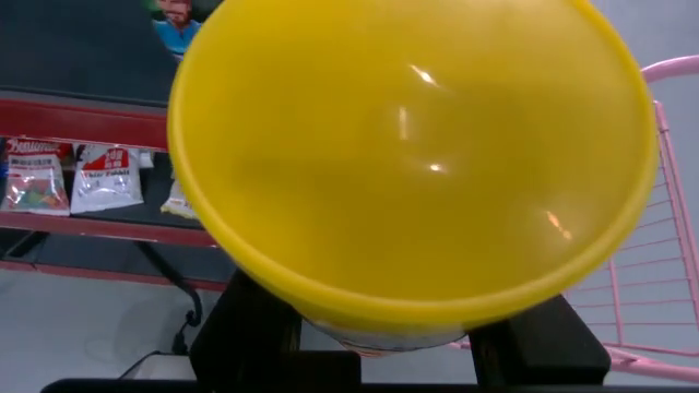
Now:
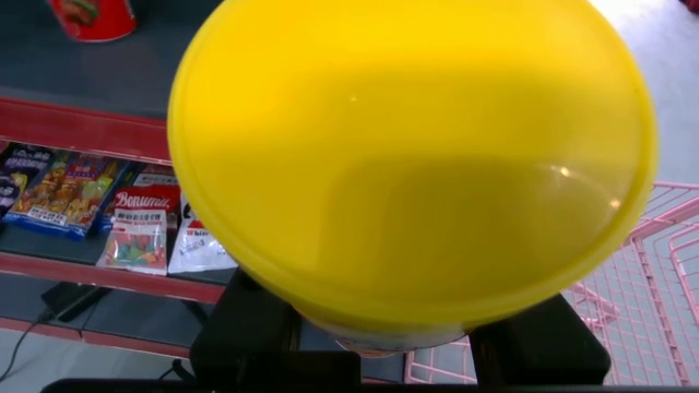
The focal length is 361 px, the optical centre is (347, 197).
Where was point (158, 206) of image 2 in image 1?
[49, 151]
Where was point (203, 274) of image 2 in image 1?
[105, 213]
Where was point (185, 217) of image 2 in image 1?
[77, 160]
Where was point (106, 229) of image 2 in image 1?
[5, 177]
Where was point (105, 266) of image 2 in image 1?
[9, 211]
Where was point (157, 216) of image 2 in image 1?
[49, 161]
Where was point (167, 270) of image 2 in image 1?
[70, 210]
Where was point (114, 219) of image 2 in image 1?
[9, 166]
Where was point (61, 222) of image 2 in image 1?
out of view
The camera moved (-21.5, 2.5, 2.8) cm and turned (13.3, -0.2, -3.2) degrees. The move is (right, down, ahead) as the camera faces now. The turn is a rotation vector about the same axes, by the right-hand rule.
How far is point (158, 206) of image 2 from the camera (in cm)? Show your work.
Same point in image 1: (49, 151)
Lens distortion: small
With the camera's turn undone = (49, 151) rotated by (-13.3, 0.2, 3.2) degrees = (54, 219)
Disparity in x = 54 - 158 = -104 px
Pixels from centre = 54 - 347 = -293 px
Depth = (focal length * move right - pixels from centre * move ahead) / disparity = (361 * (-21.5) - (-293) * 2.8) / (-104) = (-7761.5 - (-820.4)) / (-104) = -6941.1 / (-104) = 66.7 cm
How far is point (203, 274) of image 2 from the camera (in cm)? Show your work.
Same point in image 1: (105, 213)
Lens distortion: small
With the camera's turn undone = (105, 213) rotated by (-13.3, 0.2, 3.2) degrees = (96, 285)
Disparity in x = 96 - 203 = -107 px
Pixels from centre = 96 - 347 = -251 px
Depth = (focal length * move right - pixels from centre * move ahead) / disparity = (361 * (-21.5) - (-251) * 2.8) / (-107) = (-7761.5 - (-702.8)) / (-107) = -7058.7 / (-107) = 66.0 cm
